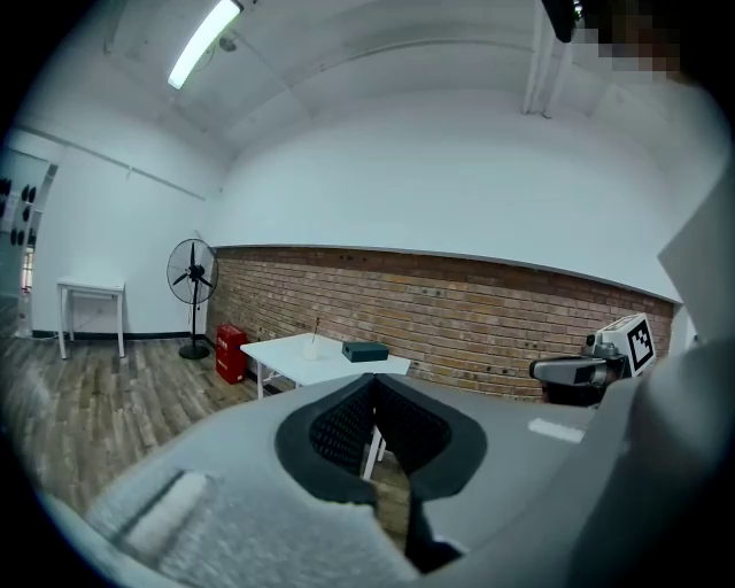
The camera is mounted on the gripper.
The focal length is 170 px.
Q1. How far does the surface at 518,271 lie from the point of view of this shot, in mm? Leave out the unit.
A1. 863

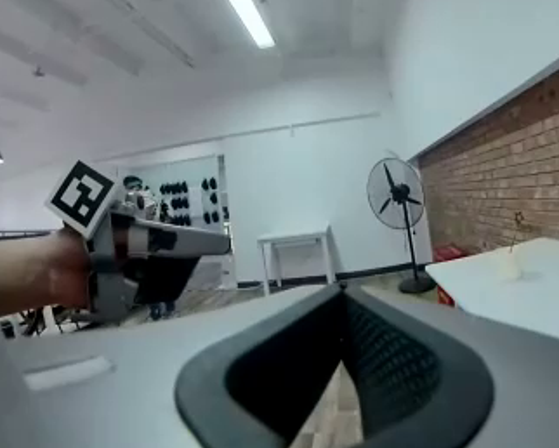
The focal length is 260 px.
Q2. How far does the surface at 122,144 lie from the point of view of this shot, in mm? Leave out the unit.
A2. 4339

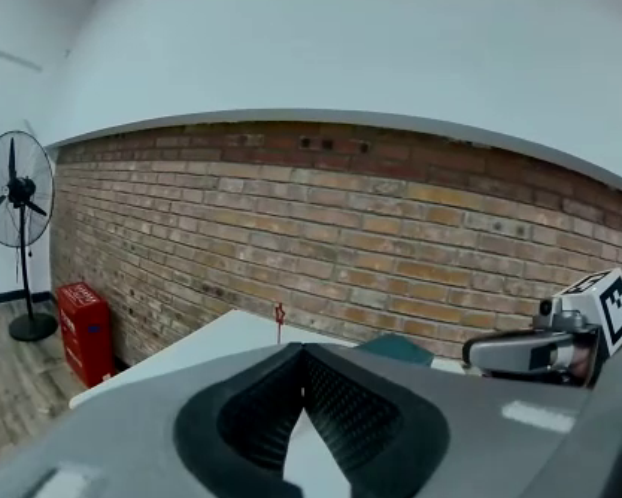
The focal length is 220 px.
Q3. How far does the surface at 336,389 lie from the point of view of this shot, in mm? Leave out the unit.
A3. 78

